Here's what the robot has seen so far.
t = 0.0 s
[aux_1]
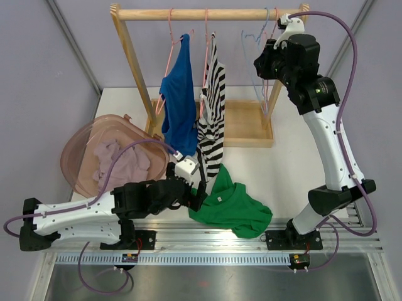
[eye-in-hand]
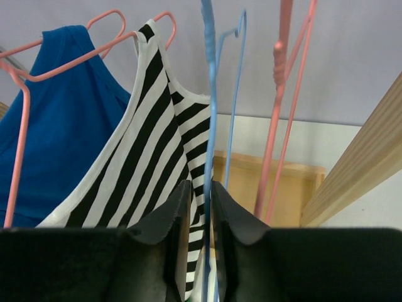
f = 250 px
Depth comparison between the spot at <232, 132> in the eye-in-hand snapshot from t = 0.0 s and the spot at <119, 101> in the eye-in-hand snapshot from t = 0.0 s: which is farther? the spot at <232, 132> in the eye-in-hand snapshot from t = 0.0 s
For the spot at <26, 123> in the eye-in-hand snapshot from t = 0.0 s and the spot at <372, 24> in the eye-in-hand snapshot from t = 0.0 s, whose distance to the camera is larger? the spot at <372, 24> in the eye-in-hand snapshot from t = 0.0 s
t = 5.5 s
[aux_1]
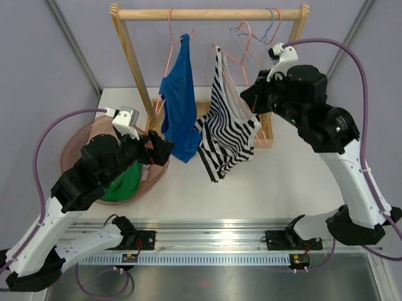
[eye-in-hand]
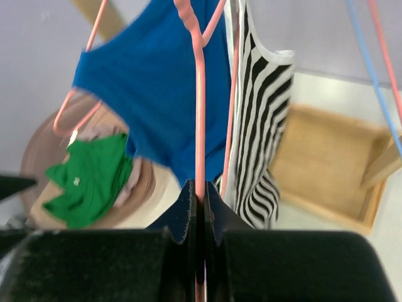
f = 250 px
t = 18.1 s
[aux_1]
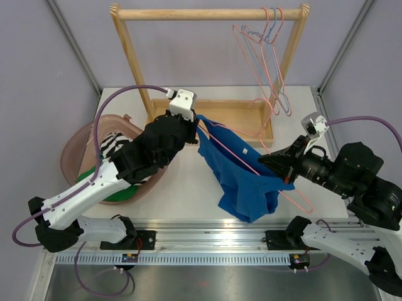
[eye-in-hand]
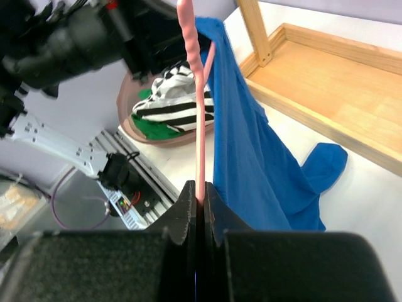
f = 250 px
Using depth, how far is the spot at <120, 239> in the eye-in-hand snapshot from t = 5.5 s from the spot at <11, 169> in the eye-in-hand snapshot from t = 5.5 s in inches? approx. 34.5 inches
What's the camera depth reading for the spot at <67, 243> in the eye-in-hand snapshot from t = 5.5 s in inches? approx. 1.3 inches
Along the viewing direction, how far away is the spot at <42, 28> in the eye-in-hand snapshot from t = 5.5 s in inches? approx. 26.1 inches
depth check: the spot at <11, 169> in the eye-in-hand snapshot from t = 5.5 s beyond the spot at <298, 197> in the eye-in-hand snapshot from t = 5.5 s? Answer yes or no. yes
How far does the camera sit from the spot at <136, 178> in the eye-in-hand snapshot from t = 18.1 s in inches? approx. 26.8 inches
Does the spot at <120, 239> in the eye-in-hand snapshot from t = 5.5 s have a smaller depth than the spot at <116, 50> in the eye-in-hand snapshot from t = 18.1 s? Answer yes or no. yes
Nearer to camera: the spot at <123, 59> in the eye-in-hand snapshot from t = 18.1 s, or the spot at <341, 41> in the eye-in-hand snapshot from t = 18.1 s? the spot at <123, 59> in the eye-in-hand snapshot from t = 18.1 s
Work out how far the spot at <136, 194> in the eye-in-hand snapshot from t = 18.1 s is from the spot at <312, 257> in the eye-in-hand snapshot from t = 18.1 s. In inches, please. approx. 27.4 inches
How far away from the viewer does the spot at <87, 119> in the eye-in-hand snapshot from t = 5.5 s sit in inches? approx. 30.7 inches
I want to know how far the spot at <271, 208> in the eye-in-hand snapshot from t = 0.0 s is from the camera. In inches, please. approx. 22.0 inches
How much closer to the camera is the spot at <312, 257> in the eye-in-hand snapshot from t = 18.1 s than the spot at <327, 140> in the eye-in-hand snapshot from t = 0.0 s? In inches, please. 23.1 inches
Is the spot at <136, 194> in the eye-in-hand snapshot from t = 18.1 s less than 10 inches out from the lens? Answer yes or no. no
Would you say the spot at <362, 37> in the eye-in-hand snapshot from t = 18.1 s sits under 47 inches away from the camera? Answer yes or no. yes
